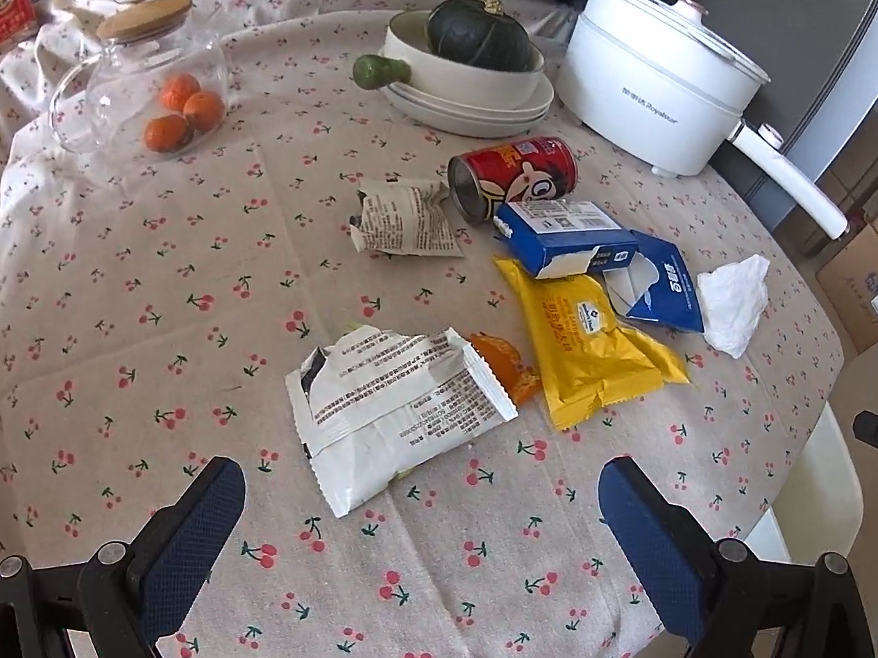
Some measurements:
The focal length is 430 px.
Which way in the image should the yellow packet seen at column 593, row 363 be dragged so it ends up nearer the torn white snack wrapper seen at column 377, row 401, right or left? left
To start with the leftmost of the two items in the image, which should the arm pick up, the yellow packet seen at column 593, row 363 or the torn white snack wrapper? the torn white snack wrapper
